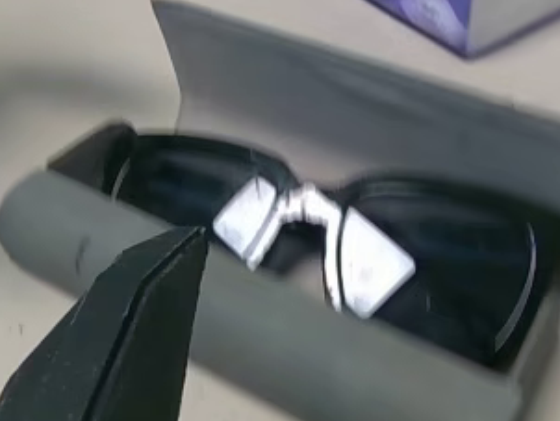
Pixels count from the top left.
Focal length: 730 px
Estimate depth: the case located at (349, 119). Answer: 22.2 centimetres
How much farther off is pixel (314, 412) than pixel (47, 410)? Answer: 9.7 centimetres
How far away from the viewer does pixel (371, 280) sit? Answer: 19.2 centimetres
